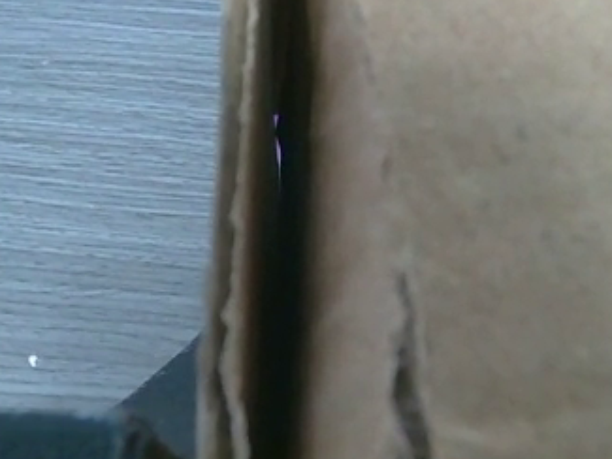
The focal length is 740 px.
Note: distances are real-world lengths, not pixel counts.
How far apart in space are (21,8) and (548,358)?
10.57 inches

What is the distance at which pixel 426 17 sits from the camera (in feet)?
0.171

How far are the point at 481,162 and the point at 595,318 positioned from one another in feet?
0.039

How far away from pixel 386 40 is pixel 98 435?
0.032m

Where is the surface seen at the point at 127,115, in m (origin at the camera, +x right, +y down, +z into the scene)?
(-0.061, -0.039, 0.249)

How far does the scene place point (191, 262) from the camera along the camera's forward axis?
22.7 centimetres

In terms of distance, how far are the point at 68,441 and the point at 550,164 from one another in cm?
3.3

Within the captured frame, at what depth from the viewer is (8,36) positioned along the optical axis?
0.857 feet

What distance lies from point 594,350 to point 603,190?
11 millimetres

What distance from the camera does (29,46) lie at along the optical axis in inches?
10.24

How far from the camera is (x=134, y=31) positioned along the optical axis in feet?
0.870

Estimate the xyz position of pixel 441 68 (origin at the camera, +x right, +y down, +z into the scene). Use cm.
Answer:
(0.9, -1.1, 5.1)

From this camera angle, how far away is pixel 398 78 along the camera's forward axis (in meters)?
0.050

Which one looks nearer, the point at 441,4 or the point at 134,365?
the point at 441,4

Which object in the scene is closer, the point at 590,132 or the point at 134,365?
the point at 590,132

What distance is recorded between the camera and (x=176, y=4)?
0.271 m

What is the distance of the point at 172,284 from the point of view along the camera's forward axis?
22.4 cm

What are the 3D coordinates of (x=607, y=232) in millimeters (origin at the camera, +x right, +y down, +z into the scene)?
(19, 0, 47)

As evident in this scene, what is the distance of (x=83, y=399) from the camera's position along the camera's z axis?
208 mm
